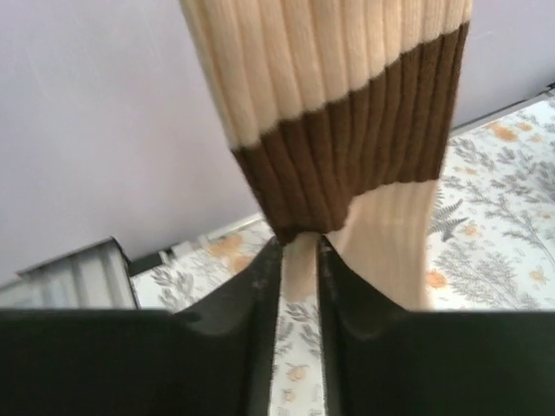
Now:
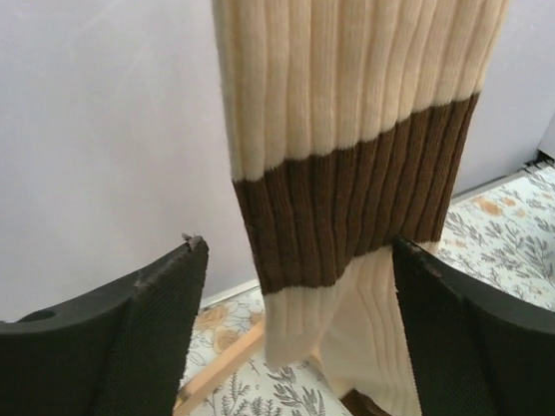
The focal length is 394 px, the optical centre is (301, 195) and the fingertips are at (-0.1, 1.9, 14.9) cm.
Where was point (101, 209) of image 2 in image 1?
[116, 149]
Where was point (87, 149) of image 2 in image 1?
[95, 88]
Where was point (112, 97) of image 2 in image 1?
[112, 33]
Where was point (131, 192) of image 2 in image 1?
[143, 130]
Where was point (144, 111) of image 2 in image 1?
[145, 46]
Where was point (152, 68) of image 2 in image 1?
[148, 0]
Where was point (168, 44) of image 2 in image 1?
out of view
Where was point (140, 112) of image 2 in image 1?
[141, 47]
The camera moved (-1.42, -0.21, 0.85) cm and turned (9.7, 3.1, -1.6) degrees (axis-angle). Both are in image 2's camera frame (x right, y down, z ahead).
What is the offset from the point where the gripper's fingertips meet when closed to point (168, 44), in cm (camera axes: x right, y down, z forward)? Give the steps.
Match in image 1: out of view, so can't triangulate
Depth ≈ 28.5 cm
Right of the camera ≈ -9.8 cm
Down from the camera ≈ -11.0 cm
From the fingertips = (right, down, depth) - fingertips = (-9.8, -11.0, 28.5) - (-0.1, 1.9, 14.9) = (-9.7, -12.9, 13.6) cm
Between the fingers? no
